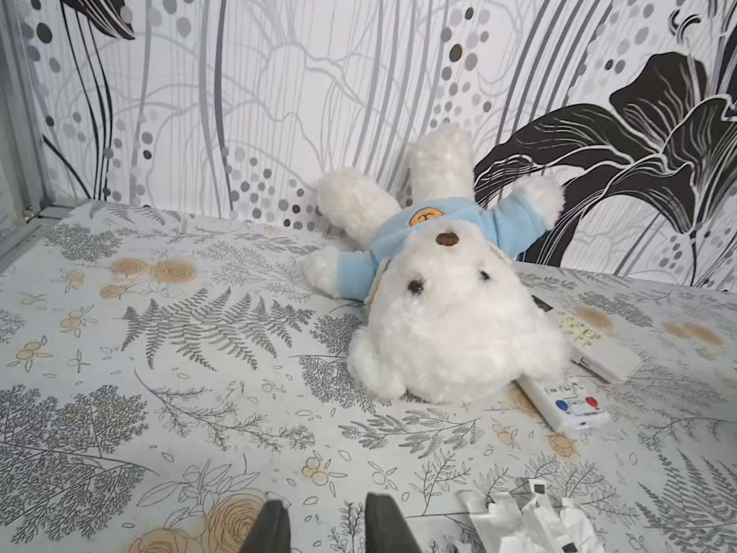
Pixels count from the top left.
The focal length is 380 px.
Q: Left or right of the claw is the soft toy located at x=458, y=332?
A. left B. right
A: B
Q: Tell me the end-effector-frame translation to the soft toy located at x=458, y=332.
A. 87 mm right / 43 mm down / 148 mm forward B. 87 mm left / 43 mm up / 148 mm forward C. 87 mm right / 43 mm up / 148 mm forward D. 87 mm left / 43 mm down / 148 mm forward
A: A
